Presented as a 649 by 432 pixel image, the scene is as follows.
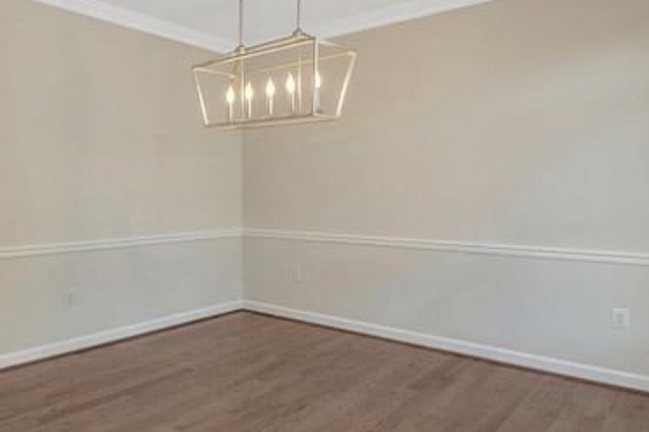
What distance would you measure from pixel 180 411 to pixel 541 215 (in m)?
2.80

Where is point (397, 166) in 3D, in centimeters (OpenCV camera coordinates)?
(60, -43, 442)

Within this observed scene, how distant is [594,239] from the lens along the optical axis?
3648mm

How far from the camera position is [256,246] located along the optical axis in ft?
17.6

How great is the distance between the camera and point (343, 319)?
188 inches

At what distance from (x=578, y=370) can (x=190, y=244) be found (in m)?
3.35

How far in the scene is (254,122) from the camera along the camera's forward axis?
2.71m

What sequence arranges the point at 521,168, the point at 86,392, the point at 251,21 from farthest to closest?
the point at 251,21 → the point at 521,168 → the point at 86,392

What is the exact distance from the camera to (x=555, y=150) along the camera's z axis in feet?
12.3

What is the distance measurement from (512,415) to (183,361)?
88.8 inches

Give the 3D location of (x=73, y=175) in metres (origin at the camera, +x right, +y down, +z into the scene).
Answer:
(-2.01, -0.33, 3.83)

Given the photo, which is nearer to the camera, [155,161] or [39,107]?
[39,107]

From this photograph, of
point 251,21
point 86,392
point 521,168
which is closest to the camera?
point 86,392

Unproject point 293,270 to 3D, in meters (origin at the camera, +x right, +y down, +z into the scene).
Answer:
(-0.34, 0.55, 5.10)

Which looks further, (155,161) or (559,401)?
(155,161)

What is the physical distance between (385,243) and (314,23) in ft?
6.99

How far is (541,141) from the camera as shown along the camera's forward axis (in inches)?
149

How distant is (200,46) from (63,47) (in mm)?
1465

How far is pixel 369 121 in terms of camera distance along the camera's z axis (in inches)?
179

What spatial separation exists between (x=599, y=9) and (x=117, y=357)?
422 cm

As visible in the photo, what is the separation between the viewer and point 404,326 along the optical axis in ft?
14.5

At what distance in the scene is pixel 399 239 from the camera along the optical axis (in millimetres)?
4430

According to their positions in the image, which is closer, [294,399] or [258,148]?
[294,399]
